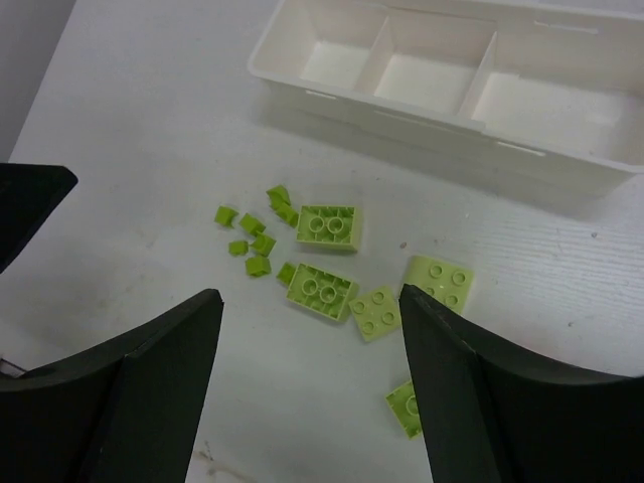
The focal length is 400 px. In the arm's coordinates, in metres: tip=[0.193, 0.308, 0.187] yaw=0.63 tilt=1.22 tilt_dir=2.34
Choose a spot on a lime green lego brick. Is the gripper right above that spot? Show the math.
Lime green lego brick: pixel (374, 309)
Where the gripper would land: (390, 332)
Gap right in the image ≈ -0.010 m
Gap up in the image ≈ 0.016 m
Image right, in the arm's axes = (cos(yaw), sin(yaw)) = (cos(0.63), sin(0.63)) = (0.808, 0.589)
Image up, in the arm's axes = (-sin(yaw), cos(yaw)) = (-0.589, 0.808)
Move = gap right × image right + gap up × image up = -0.010 × (0.808, 0.589) + 0.016 × (-0.589, 0.808) = (-0.018, 0.007) m
Goal = tip + move = (0.193, 0.308) + (-0.018, 0.007) = (0.175, 0.315) m
Length of the move = √((-0.018)² + 0.007²) = 0.019 m
Lined up (within 0.02 m)? 0.019 < 0.02, so yes
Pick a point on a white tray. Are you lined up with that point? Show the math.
White tray: pixel (528, 90)
Where the gripper would land: (390, 332)
Gap right in the image ≈ 0.116 m
Gap up in the image ≈ 0.176 m
Image right, in the arm's axes = (cos(yaw), sin(yaw)) = (cos(0.63), sin(0.63)) = (0.808, 0.589)
Image up, in the arm's axes = (-sin(yaw), cos(yaw)) = (-0.589, 0.808)
Move = gap right × image right + gap up × image up = 0.116 × (0.808, 0.589) + 0.176 × (-0.589, 0.808) = (-0.010, 0.211) m
Goal = tip + move = (0.193, 0.308) + (-0.010, 0.211) = (0.183, 0.519) m
Length of the move = √((-0.010)² + 0.211²) = 0.211 m
Lined up (within 0.02 m)? 0.211 ≥ 0.02, so no
